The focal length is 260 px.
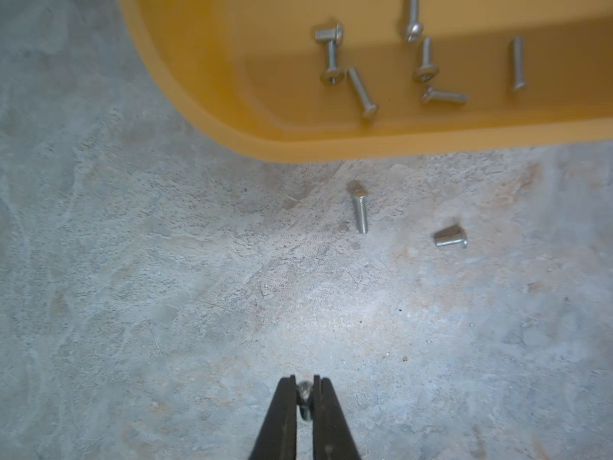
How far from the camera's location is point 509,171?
13.5 centimetres

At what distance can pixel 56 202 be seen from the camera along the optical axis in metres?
0.158

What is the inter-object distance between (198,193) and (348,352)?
131 mm

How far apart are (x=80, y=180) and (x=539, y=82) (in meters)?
0.248

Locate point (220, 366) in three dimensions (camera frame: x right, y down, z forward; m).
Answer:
(-0.059, 0.087, 0.175)

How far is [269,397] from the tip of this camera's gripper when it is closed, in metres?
0.104

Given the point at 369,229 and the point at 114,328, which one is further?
the point at 114,328

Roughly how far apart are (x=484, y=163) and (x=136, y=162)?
19.1 cm

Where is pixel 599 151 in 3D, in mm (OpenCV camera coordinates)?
(149, -37, 129)

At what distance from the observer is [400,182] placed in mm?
140

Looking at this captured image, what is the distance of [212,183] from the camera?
0.148 m

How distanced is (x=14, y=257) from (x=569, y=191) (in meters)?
0.331

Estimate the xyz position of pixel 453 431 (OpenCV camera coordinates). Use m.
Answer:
(0.102, 0.131, 0.173)

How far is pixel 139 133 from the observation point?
0.145 meters

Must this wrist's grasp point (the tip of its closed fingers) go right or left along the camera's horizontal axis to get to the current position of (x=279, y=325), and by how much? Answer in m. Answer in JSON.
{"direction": "left", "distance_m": 0.019}

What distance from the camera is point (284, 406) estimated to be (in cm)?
7.5

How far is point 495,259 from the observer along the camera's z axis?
14.5 centimetres

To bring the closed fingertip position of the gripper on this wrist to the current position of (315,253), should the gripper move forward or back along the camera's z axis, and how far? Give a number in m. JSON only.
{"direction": "forward", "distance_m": 0.059}

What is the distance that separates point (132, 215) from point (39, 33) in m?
0.095

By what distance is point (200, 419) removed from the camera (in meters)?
0.186

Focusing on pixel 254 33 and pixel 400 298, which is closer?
pixel 254 33

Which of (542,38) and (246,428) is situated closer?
(542,38)

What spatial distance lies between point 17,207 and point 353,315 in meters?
0.216

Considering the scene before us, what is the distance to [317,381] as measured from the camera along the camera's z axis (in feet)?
0.286

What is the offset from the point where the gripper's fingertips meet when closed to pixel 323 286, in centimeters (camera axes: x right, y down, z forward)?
(0.9, -2.0, 6.3)
